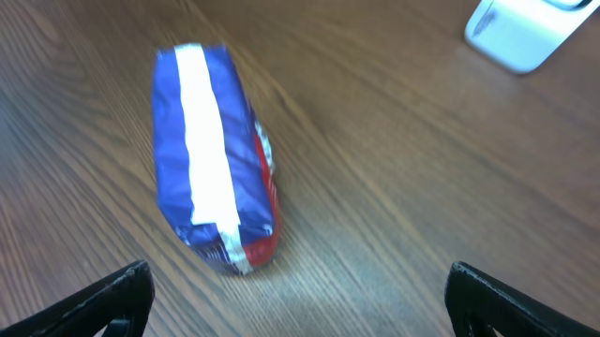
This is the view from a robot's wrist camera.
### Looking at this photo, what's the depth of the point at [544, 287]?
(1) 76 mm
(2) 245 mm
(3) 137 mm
2

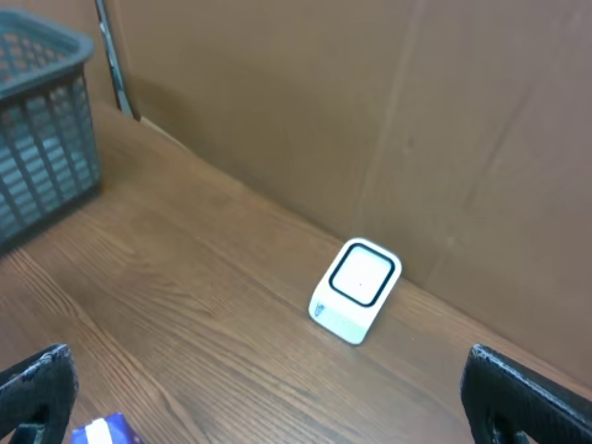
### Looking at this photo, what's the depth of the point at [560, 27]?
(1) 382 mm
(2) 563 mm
1

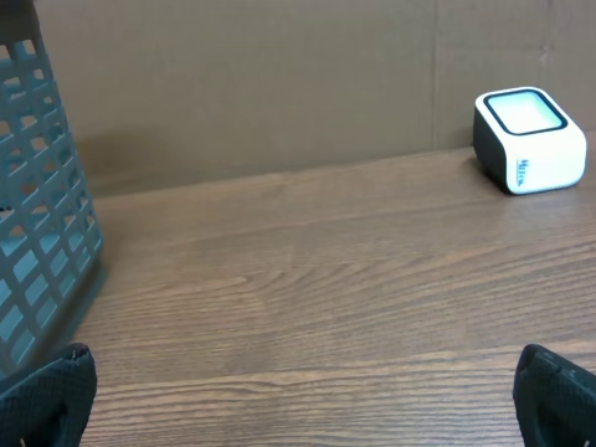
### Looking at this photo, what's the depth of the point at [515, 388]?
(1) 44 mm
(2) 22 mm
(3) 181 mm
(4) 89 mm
4

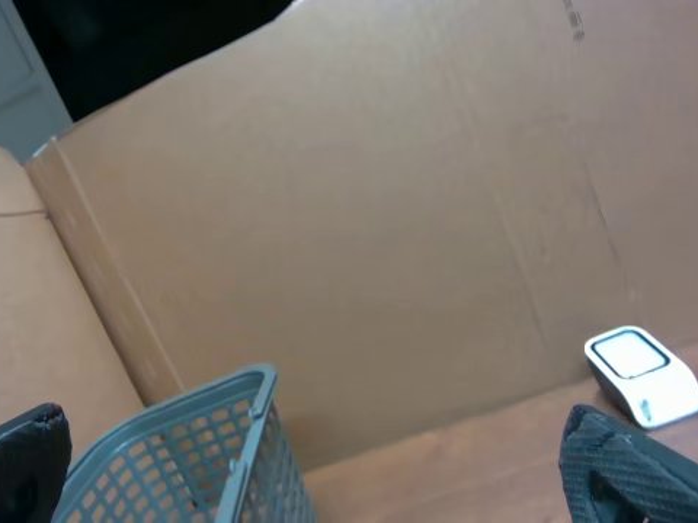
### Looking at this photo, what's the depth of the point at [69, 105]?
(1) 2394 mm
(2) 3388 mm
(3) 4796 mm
1

